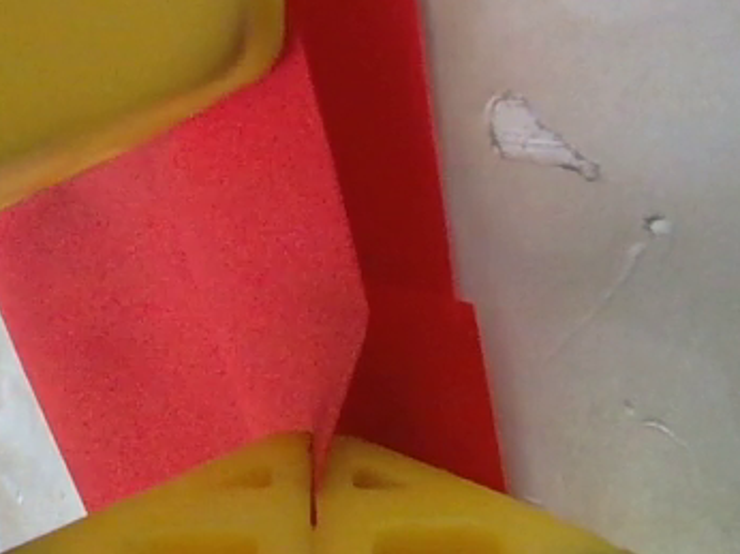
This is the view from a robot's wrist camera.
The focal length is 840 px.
The approach depth from the fingertips to the paper at (182,283) is about 29 mm.
The horizontal offset in the image from the tool tip to the paper at (182,283) is 17 mm to the left.
